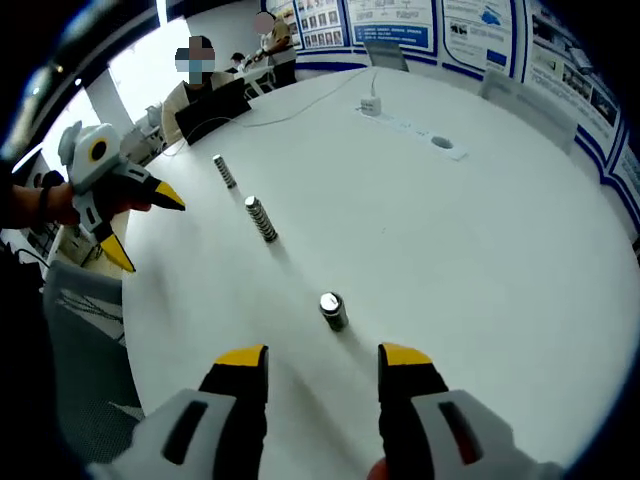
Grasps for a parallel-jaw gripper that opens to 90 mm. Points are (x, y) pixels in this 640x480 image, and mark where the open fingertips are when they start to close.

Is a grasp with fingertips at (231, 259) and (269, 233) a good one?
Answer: No

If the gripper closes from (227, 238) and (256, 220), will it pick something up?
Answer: No

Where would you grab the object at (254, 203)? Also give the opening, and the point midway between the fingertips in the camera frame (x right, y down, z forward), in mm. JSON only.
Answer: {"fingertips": [[247, 230], [277, 212]], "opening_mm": 36, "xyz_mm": [-63, -26, 206]}

